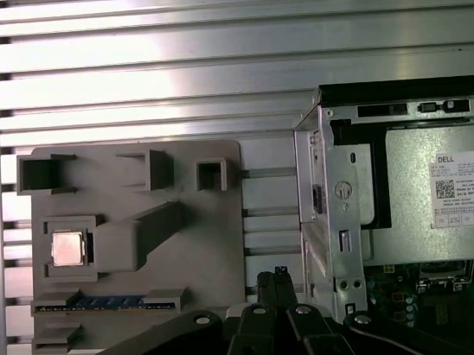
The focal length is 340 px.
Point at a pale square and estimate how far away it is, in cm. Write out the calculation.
Position in the image: (68, 248)
Endpoints: (68, 231), (68, 265)
Apparent size = 265 - 231 = 34 px
Physical size ≈ 3.3 cm
Depth = focal length × physical size / apparent size = 340 × 3.3 / 34 = 33.0 cm
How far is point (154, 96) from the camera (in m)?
0.360
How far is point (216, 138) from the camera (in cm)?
35.7
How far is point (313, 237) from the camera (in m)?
0.280
